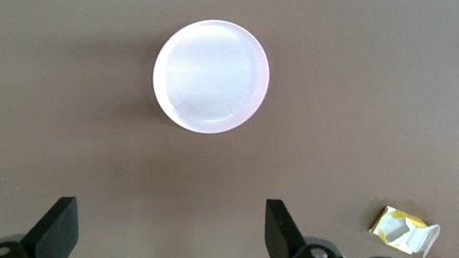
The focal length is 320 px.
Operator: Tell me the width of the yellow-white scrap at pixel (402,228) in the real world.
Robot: 76 mm
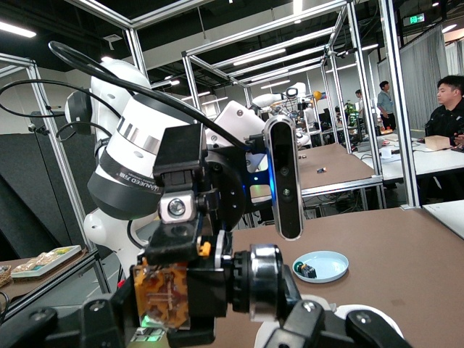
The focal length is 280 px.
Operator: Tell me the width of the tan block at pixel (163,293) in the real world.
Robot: 24 mm
